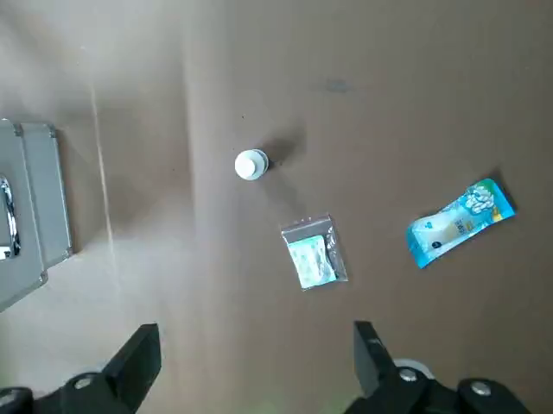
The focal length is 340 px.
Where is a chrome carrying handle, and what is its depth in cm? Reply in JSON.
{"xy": [9, 252], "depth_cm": 48.8}
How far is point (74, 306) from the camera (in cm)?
67.0
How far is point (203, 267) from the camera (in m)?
0.625
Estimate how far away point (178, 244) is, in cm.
62.1
